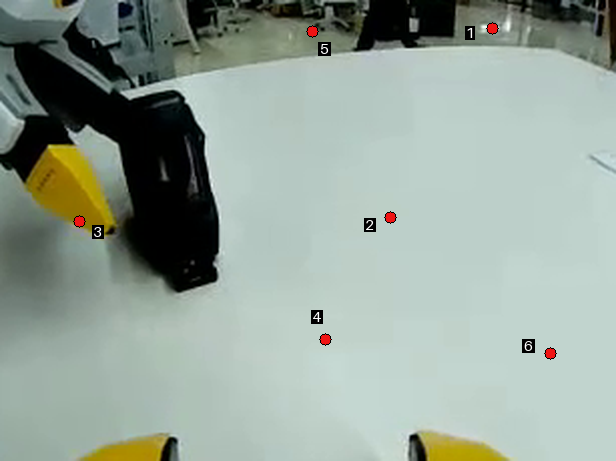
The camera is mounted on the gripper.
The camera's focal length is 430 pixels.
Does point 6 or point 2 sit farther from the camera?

Point 2.

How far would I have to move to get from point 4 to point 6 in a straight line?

0.110 meters.

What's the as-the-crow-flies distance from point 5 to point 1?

2.163 meters.

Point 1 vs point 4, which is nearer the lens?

Point 4.

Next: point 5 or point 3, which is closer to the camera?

Point 3.

